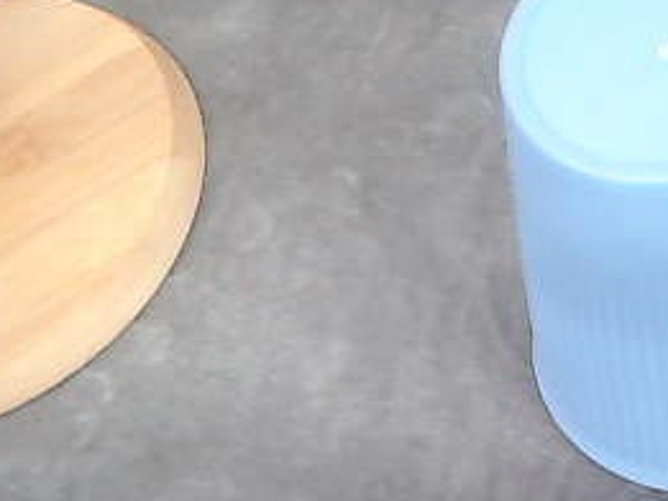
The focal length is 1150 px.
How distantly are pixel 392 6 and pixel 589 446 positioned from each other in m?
0.163

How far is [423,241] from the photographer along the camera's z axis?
31.7 centimetres

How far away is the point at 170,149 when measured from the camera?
0.348 m

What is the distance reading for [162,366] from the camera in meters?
0.322

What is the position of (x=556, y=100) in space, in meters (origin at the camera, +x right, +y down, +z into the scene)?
(0.037, -0.025, 0.191)

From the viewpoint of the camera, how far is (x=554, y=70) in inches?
7.67

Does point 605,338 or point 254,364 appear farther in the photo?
point 254,364

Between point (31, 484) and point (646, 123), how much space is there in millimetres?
201

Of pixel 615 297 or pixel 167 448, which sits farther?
pixel 167 448

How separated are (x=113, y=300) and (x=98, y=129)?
5.7 cm

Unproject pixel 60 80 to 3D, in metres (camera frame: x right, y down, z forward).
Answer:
(-0.080, -0.050, 0.373)

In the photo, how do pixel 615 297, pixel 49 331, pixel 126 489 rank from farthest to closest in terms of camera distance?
pixel 49 331, pixel 126 489, pixel 615 297

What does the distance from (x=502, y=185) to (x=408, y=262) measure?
0.034 m

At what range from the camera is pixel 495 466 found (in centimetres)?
27.6

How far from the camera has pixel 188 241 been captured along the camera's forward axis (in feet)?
1.123

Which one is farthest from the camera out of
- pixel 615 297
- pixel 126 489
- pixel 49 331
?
pixel 49 331

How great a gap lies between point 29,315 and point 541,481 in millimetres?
149

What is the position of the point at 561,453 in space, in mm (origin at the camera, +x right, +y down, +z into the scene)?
(54, 49, 272)

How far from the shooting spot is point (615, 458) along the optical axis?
26.0 cm

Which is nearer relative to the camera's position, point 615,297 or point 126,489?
point 615,297

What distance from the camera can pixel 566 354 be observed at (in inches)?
9.35

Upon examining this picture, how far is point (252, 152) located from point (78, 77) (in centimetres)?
5.9

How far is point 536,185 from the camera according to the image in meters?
0.196
